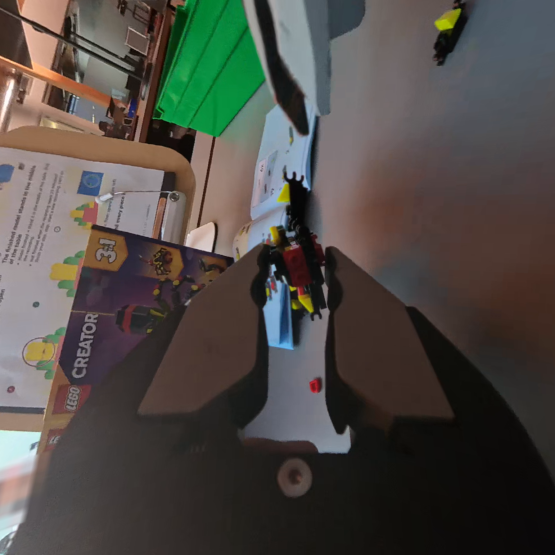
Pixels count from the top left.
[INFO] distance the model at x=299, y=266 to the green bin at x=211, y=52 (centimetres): 34.2
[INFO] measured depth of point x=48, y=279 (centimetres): 34.3
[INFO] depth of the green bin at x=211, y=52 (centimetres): 33.6
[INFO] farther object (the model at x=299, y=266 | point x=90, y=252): point x=90, y=252
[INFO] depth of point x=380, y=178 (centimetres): 17.3
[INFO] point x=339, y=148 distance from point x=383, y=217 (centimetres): 8.1
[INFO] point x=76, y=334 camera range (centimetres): 24.2
